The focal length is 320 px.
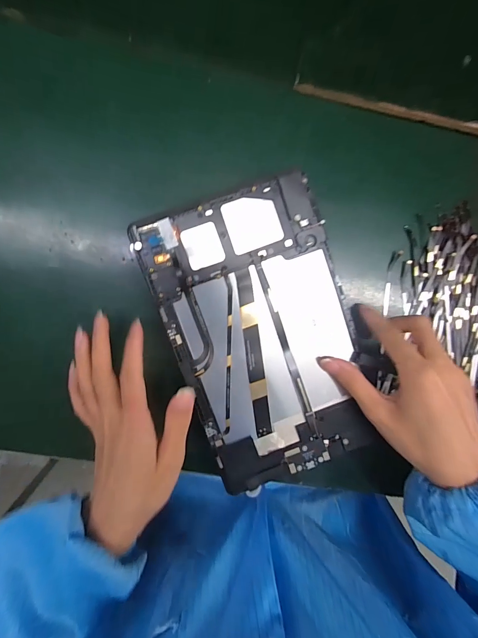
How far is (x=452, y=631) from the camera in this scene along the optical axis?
0.285m

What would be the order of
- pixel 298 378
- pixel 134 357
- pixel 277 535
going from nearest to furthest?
pixel 134 357, pixel 298 378, pixel 277 535

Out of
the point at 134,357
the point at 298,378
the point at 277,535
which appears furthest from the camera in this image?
the point at 277,535

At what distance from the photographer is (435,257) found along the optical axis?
308 mm

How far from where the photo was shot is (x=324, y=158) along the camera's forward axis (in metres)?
0.289

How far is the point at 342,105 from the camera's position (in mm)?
278

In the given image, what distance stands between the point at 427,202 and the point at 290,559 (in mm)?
346

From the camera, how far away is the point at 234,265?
0.257m

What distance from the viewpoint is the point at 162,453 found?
0.242 meters

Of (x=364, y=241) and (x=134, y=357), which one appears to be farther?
(x=364, y=241)

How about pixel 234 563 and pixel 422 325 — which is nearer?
pixel 422 325

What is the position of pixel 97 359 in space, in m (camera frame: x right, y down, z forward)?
(-0.109, 0.030, 0.238)

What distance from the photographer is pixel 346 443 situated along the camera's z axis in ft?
0.941

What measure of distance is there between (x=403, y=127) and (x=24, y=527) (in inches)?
18.32

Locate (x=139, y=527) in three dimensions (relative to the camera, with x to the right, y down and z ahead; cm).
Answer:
(-7.6, 15.5, 24.2)

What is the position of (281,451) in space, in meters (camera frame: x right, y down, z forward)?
(0.035, 0.114, 0.283)

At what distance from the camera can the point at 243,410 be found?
0.905 ft

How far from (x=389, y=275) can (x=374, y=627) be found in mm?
282

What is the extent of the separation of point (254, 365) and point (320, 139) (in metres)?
0.212

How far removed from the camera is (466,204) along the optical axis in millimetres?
310

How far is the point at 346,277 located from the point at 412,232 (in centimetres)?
7.5

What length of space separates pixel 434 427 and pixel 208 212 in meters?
0.231

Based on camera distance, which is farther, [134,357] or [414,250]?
[414,250]
